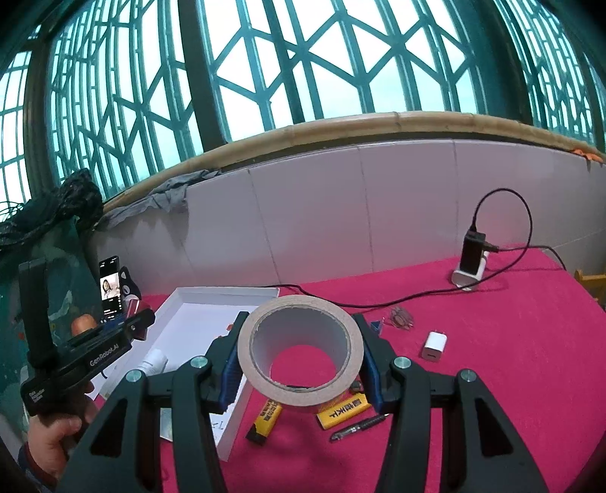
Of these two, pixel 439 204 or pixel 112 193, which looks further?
pixel 112 193

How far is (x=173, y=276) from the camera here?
510 millimetres

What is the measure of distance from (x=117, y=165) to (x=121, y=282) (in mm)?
478

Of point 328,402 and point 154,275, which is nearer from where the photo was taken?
point 328,402

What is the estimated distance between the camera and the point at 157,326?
0.40 metres

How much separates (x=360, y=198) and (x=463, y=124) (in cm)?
29.5

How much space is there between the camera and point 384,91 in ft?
1.60

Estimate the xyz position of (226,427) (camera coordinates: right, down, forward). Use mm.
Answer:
(-81, 187, 196)

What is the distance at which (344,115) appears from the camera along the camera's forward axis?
535mm

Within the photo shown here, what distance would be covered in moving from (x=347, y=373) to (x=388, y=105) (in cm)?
65.6

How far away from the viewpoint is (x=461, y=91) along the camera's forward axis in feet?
1.44

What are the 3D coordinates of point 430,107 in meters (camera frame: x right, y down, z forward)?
(0.371, -0.427, 0.492)

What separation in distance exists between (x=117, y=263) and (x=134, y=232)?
0.09 m

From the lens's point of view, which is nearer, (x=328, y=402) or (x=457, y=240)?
(x=328, y=402)

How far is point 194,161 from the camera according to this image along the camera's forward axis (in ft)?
1.36

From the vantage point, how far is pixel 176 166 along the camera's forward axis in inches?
16.62

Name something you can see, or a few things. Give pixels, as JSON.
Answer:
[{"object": "red tablecloth", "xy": [492, 360]}]

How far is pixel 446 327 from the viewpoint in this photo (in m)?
0.29
